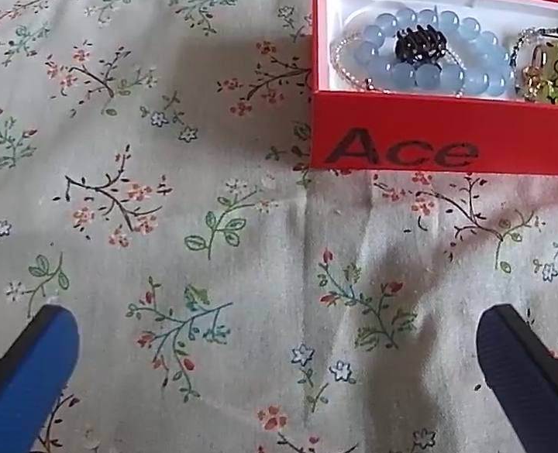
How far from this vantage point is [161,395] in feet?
0.613

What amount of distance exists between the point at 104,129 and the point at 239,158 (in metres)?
0.074

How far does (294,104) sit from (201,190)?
6.8 centimetres

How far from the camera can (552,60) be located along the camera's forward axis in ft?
0.667

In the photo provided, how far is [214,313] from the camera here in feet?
0.661

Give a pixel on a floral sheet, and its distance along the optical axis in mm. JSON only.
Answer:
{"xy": [216, 121], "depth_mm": 243}

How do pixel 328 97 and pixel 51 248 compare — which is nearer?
pixel 328 97

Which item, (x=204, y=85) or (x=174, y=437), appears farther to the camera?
(x=204, y=85)

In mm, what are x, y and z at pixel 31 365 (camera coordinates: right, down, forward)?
(-47, 28, 80)

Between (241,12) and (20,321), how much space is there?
21.3 cm

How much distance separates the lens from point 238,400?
186 mm

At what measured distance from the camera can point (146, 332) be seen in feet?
0.651

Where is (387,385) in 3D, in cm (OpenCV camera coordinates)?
(4.4, 6.6, 18.6)

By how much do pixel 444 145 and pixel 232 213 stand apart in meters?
0.101

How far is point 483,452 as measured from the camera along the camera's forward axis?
0.535 feet

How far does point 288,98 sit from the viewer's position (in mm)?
247

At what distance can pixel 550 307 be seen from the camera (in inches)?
7.52

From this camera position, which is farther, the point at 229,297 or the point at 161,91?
the point at 161,91
